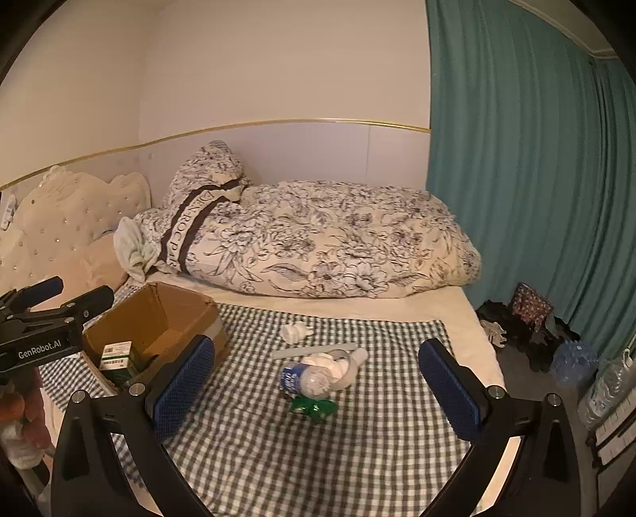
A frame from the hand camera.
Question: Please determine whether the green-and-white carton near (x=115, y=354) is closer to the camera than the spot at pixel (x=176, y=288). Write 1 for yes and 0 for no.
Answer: 1

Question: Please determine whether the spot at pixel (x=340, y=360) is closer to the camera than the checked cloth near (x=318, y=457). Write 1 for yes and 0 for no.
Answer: 0

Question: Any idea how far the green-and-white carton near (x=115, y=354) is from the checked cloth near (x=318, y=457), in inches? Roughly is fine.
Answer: 17 in

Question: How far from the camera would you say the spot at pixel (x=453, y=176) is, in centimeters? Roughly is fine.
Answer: 118 cm

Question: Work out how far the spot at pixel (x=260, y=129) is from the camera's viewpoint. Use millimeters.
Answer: 1246 mm

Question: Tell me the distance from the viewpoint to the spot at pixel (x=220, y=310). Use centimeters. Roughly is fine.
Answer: 67 cm

